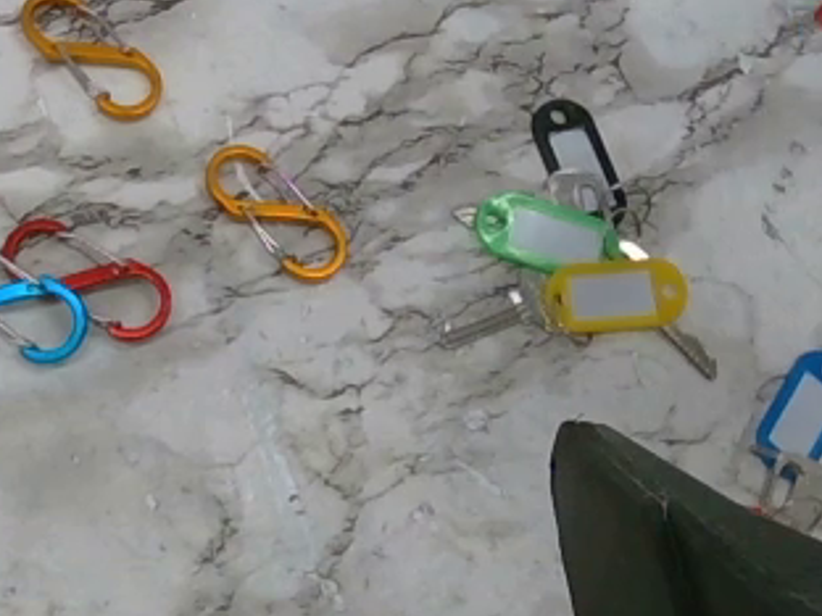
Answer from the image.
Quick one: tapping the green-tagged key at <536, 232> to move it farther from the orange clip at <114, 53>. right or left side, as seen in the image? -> left
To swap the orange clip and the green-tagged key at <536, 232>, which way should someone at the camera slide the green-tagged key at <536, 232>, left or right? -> left
